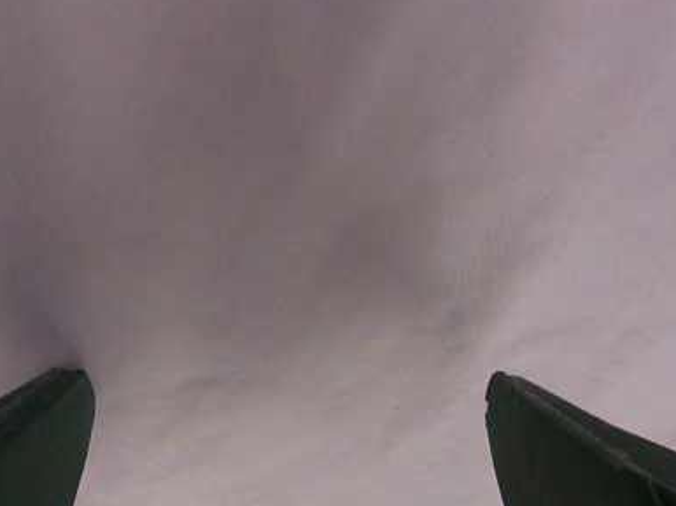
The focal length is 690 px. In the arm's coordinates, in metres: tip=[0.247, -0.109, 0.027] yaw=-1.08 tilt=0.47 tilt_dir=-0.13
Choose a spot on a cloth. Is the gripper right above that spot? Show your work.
Cloth: pixel (295, 158)
Spot straight below the gripper: (269, 348)
Gap right in the picture ~ 0.006 m
Gap up in the picture ~ 0.045 m
Picture right, in the arm's axes = (cos(yaw), sin(yaw)) = (cos(-1.08), sin(-1.08)) = (0.471, -0.882)
Picture up, in the arm's axes = (-sin(yaw), cos(yaw)) = (0.882, 0.471)
Move = gap right * picture right + gap up * picture up = 0.006 * (0.471, -0.882) + 0.045 * (0.882, 0.471) = (0.043, 0.016) m
Goal = tip + move = (0.247, -0.109) + (0.043, 0.016) = (0.290, -0.093) m
Length of the move = sqrt(0.043**2 + 0.016**2) = 0.046 m
Lined up (within 0.02 m)? 0.046 >= 0.02, so no
